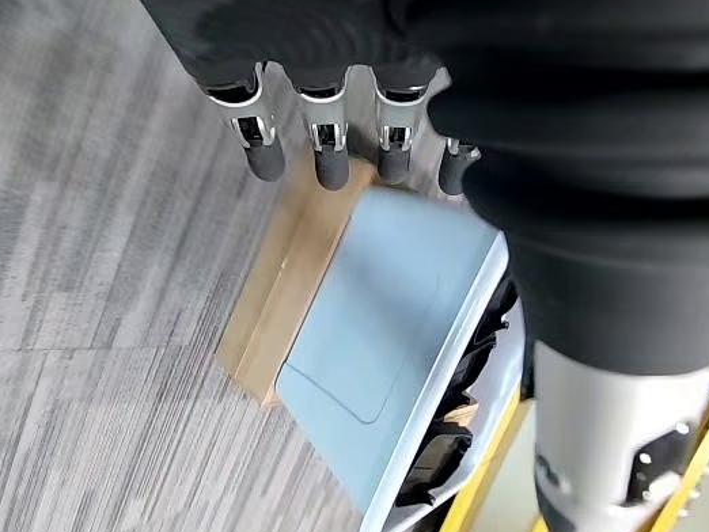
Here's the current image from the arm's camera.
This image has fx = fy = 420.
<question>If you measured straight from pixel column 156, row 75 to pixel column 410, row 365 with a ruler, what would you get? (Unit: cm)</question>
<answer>About 46.4 cm</answer>
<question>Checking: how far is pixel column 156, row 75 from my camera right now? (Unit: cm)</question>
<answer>About 51.0 cm</answer>
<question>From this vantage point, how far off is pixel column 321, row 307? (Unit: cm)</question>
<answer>About 63.6 cm</answer>
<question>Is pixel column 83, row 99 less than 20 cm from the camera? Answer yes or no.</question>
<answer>No</answer>
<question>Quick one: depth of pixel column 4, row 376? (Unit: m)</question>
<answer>About 0.531 m</answer>
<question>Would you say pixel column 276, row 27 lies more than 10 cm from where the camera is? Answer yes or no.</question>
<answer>No</answer>
